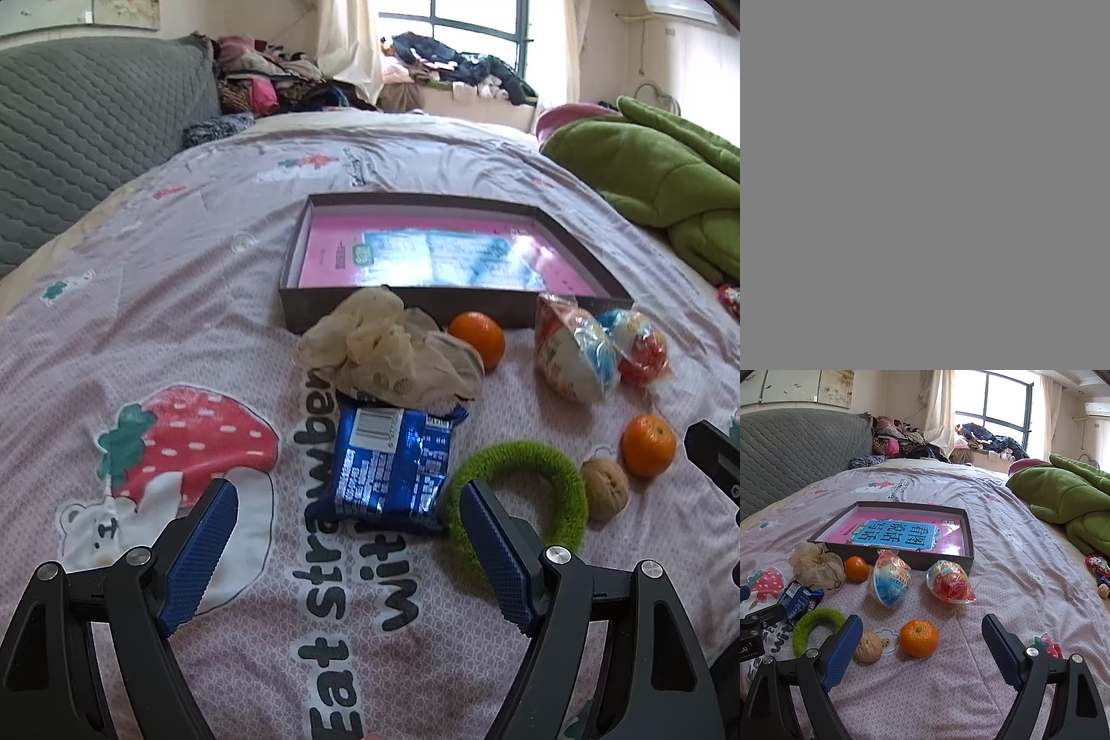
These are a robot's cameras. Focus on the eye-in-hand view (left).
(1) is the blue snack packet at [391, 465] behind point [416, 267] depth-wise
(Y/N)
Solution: N
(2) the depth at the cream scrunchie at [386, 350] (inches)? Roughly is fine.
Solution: around 7 in
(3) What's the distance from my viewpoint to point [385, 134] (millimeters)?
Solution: around 764 mm
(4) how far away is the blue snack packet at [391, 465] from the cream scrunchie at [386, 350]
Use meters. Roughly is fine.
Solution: around 0.05 m
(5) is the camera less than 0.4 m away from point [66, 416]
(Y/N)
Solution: Y
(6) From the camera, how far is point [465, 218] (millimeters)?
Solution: around 404 mm
